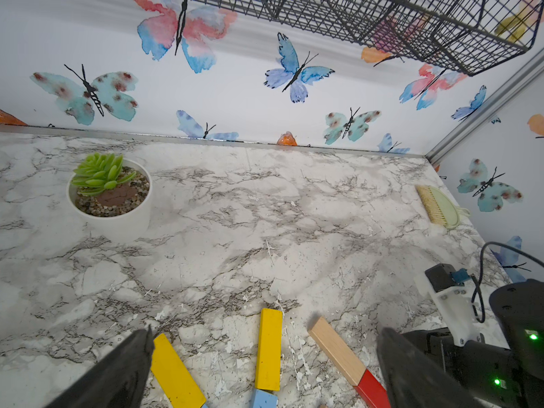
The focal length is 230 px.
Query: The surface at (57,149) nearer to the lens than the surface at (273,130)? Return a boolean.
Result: true
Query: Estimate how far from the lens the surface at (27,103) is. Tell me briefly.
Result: Approximately 14.4 inches.
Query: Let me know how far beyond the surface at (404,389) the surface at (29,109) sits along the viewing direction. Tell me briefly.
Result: Around 11.6 inches deeper.
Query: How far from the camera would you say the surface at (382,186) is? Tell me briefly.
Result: Close to 23.4 inches.
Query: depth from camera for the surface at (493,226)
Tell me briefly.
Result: I'd say 24.7 inches.
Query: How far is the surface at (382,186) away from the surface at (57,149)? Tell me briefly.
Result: Roughly 26.7 inches.
